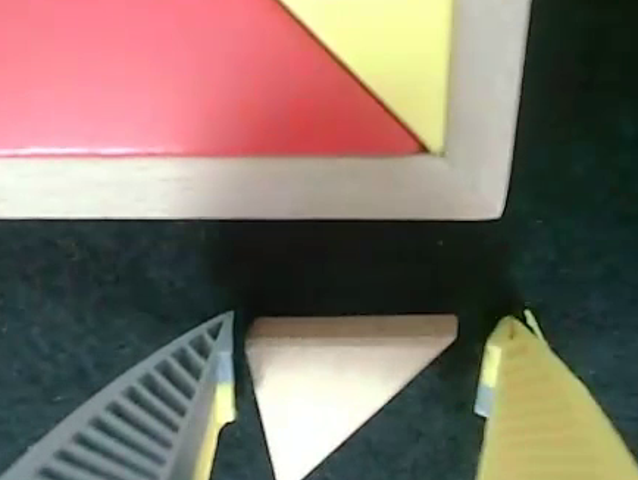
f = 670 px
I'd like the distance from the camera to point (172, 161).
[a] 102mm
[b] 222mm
a
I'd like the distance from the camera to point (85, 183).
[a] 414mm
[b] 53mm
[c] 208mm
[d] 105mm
d
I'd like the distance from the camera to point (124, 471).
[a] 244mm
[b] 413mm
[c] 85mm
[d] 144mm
c
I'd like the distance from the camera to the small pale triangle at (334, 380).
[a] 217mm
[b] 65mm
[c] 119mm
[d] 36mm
c
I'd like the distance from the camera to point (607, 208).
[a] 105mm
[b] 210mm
a
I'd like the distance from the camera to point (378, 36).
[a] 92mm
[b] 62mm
a
